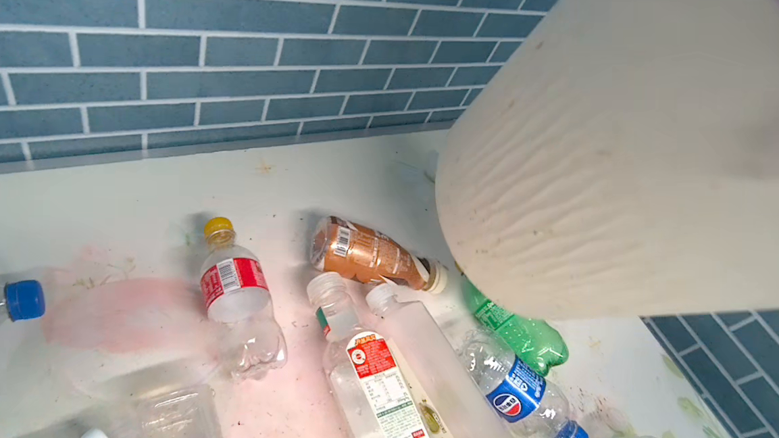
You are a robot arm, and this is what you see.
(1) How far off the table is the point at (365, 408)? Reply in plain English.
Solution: It's 44 mm up.
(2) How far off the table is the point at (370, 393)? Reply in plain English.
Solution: Its height is 50 mm.
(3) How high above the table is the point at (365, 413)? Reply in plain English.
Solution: Its height is 43 mm.
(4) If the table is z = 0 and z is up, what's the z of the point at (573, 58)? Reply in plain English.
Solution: Its height is 330 mm.
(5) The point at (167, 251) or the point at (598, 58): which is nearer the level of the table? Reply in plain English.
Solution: The point at (167, 251) is lower.
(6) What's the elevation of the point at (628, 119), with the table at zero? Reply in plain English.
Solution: Its height is 333 mm.
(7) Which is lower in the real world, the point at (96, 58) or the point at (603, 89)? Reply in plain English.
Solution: The point at (96, 58) is lower.
